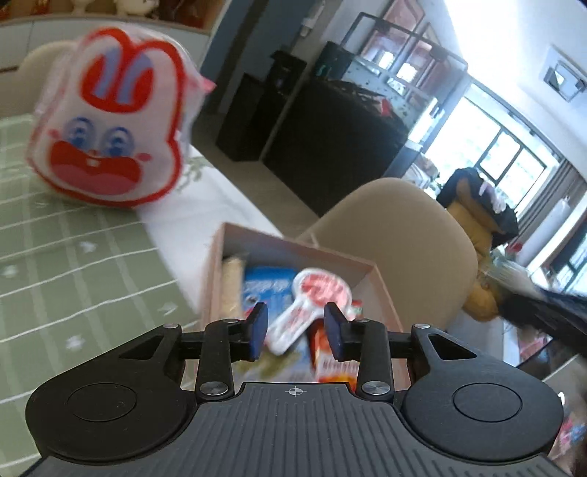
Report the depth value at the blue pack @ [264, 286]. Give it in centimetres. Roughly 27.3 centimetres from the viewpoint.
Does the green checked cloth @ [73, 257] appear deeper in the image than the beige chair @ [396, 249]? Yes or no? No.
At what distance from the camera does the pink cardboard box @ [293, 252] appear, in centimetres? 29.6 centimetres from the camera.
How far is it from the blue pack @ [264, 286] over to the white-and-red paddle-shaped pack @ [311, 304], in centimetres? Just about 5.5 centimetres.
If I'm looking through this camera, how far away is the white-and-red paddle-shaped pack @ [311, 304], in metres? Maybe 0.243 metres.
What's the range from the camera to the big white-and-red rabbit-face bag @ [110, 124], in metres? I'd say 0.214 metres.
